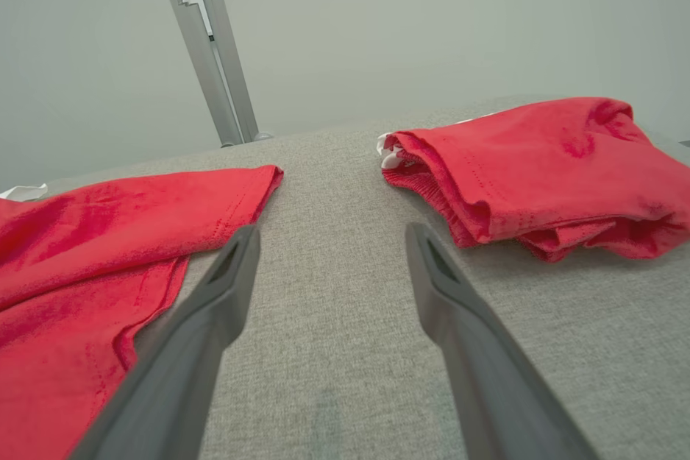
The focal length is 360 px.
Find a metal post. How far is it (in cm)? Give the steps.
Pixel: (203, 46)
Endpoints: (187, 46), (232, 33)
Size in pixels = √((232 - 187)² + (46 - 33)²) = 47 px
Actual size ≈ 7.5 cm
Depth = focal length × actual size / size in pixels = 360 × 7.5 / 47 = 57.4 cm
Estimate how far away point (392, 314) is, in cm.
17.7
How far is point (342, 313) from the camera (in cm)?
18.1
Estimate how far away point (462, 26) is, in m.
0.59
